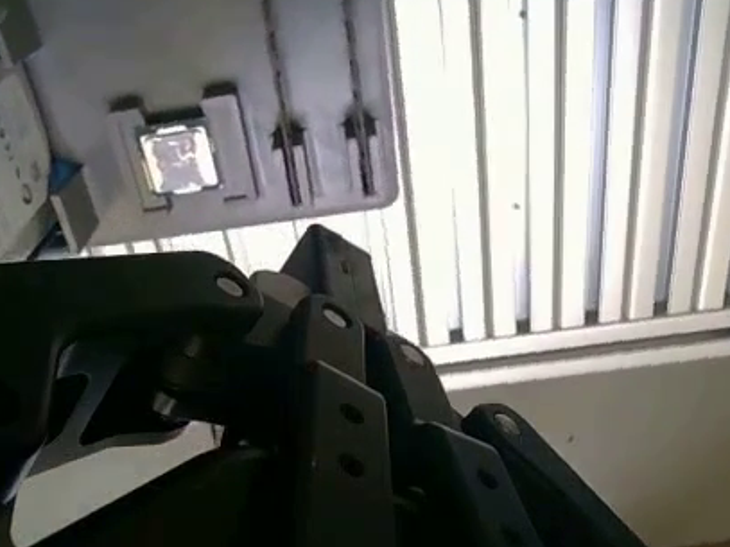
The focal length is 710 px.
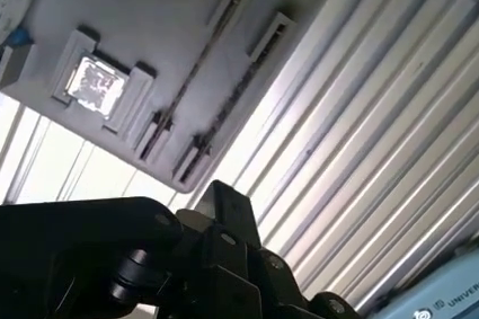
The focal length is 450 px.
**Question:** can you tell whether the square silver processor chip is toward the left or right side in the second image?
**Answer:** left

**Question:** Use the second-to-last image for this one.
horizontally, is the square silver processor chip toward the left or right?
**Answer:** left

